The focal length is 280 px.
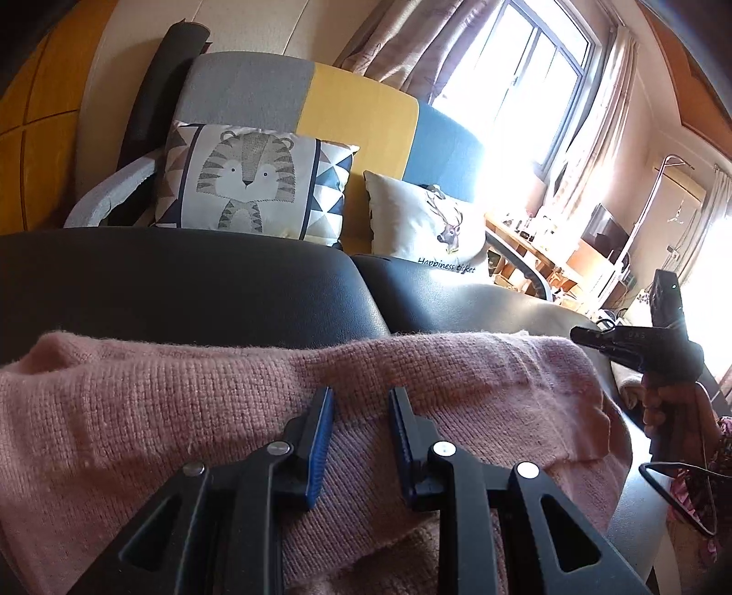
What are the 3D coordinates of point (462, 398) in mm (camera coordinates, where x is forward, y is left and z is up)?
(140, -55, -41)

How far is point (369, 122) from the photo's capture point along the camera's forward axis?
70.9 centimetres

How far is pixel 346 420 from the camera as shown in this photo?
120 millimetres

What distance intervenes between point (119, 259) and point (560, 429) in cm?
38.8

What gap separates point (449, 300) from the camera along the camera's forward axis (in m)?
0.341

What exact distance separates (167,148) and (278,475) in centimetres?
81.3

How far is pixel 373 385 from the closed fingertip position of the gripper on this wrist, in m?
0.008

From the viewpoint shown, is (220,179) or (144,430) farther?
(220,179)

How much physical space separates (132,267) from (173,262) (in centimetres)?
4.1

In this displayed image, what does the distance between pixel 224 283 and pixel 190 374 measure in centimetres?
13.4

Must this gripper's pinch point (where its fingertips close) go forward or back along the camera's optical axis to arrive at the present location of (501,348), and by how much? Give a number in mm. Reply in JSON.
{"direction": "forward", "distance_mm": 43}

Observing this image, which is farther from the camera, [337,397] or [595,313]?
[595,313]

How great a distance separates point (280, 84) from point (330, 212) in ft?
1.412

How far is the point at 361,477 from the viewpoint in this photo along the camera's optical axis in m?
0.101

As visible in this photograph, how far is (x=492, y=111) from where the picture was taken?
1.064m

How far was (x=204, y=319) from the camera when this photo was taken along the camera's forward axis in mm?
183

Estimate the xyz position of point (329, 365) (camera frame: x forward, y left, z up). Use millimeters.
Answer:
(138, 15, -22)

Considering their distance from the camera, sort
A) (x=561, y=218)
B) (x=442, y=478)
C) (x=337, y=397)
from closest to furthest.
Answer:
1. (x=442, y=478)
2. (x=337, y=397)
3. (x=561, y=218)

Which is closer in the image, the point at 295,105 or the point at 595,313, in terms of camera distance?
the point at 295,105

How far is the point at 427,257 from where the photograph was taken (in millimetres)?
799

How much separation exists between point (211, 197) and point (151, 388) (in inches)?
24.19

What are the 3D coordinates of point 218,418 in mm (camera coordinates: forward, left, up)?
(99, 57, -39)

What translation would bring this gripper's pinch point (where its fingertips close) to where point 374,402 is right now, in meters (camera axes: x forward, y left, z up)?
(-0.004, -0.007, -0.003)

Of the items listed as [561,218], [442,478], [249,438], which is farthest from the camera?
[561,218]

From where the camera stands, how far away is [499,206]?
1.314 m

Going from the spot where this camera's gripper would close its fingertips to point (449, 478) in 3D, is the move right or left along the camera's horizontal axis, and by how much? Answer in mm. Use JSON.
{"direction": "right", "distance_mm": 26}

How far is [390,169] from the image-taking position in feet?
2.635
